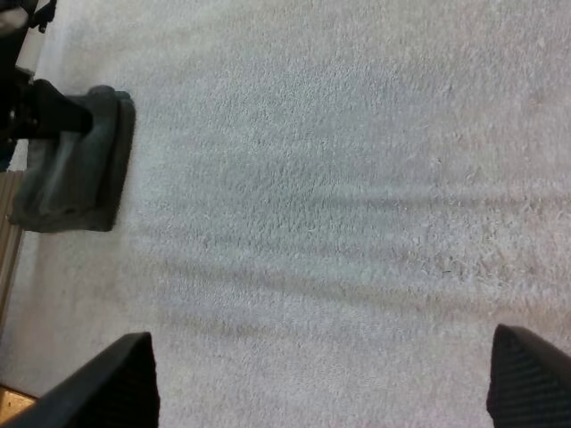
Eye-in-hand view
What's the camera's distance to the towel near (x=76, y=173)? Answer in a sentence.

Relative to the camera, the towel near (x=76, y=173) sits at a depth of 22.0 in.

What's the camera's distance to the surface at (x=388, y=105)? Answer in a sentence.

Relative to the camera, the surface at (x=388, y=105) sits at a depth of 16.2 in.

What's the camera's distance to the surface at (x=142, y=22)? Answer in a sentence.

Relative to the camera, the surface at (x=142, y=22) sits at a depth of 24.7 in.

What's the camera's distance to the surface at (x=121, y=393)? Answer in a sentence.

Relative to the camera, the surface at (x=121, y=393) sits at a depth of 3.5 in.

What's the camera's distance to the surface at (x=244, y=201)? Answer in a sentence.

Relative to the camera, the surface at (x=244, y=201) sits at a depth of 18.6 in.

What's the camera's distance to the surface at (x=265, y=20)? Answer in a sentence.

Relative to the camera, the surface at (x=265, y=20) sits at a depth of 20.1 in.

distance from the towel near (x=76, y=173) to the surface at (x=121, y=393)? Answer in a sentence.

The Euclidean distance from the towel near (x=76, y=173) to the surface at (x=121, y=393) measures 20.2 in.

